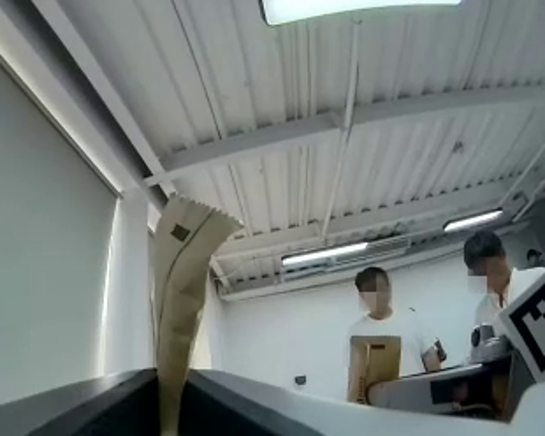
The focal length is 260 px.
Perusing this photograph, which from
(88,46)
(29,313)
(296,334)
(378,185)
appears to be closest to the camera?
(29,313)

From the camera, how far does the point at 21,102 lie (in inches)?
35.52

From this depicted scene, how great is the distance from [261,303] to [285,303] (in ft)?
1.404

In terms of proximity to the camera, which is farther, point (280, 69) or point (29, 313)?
point (280, 69)

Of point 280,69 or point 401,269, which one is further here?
point 401,269

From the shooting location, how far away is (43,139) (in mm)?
1046

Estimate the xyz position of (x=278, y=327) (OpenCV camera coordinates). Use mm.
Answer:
(178, 1854, 4453)

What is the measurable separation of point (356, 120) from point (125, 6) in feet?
5.843

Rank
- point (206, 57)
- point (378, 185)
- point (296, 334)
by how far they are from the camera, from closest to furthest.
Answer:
point (206, 57) < point (378, 185) < point (296, 334)

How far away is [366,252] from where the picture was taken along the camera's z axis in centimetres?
446.7

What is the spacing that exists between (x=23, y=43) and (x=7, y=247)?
1026 mm

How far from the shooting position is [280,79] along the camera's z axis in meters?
1.886

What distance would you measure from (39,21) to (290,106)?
70.73 inches

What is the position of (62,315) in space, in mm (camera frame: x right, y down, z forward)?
(-985, 482, 951)

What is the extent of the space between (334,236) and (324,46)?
2.401 meters

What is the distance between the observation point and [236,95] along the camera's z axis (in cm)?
189.2

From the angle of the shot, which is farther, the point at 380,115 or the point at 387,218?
the point at 387,218

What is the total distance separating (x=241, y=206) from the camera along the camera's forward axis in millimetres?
3043

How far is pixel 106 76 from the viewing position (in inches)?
48.85

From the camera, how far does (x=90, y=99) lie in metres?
1.355

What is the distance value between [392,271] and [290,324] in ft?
6.338

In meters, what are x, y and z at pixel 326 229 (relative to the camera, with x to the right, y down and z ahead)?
(0.650, 0.134, 3.386)

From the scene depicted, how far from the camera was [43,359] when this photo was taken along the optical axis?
2.460ft
